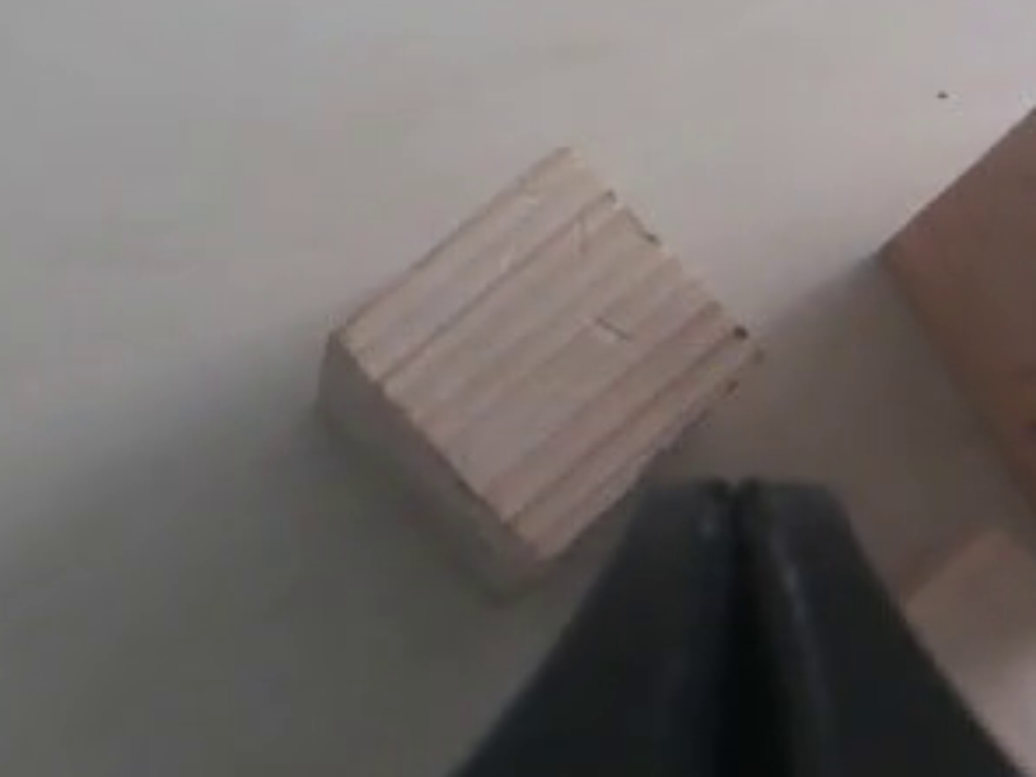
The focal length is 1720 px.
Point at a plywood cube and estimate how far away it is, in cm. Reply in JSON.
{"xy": [547, 351], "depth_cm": 26.8}
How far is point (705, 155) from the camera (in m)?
0.343
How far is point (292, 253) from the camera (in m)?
0.314
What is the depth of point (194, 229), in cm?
31.1
